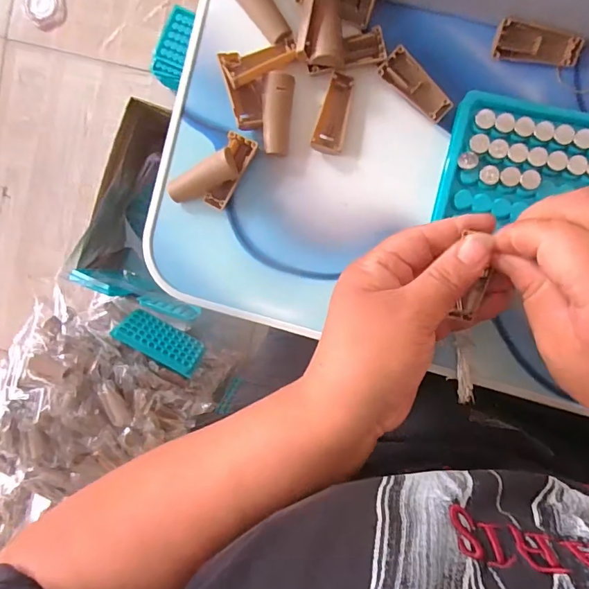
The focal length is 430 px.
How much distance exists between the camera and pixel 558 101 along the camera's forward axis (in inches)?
10.62

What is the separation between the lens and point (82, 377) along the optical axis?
585 millimetres

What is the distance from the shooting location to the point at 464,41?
0.897 ft

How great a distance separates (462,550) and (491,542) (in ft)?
0.056

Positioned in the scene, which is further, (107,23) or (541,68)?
(107,23)

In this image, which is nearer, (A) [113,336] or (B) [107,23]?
(A) [113,336]

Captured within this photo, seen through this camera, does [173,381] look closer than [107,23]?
Yes

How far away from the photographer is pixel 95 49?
0.862m

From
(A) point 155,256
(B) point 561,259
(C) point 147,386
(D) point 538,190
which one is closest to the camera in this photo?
(B) point 561,259

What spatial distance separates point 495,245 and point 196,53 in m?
0.227

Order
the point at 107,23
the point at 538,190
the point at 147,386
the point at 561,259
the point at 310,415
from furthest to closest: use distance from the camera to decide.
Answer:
the point at 107,23 → the point at 147,386 → the point at 538,190 → the point at 310,415 → the point at 561,259

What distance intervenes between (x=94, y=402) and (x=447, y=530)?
1.771 ft

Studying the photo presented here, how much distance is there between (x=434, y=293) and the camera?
8.32 inches

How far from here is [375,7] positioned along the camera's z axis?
0.272m

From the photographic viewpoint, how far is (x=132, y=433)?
1.943 feet

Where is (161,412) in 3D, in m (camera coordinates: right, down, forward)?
(-0.181, 0.161, 0.588)

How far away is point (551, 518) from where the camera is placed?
0.201 metres

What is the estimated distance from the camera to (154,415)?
1.918 ft

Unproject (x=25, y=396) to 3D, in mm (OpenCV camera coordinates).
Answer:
(-365, 138, 588)

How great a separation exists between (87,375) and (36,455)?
5.05 inches

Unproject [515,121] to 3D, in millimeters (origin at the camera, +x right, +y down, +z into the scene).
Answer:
(131, -102, 256)

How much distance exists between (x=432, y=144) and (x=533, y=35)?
0.085 m

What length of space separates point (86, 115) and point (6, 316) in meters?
0.445
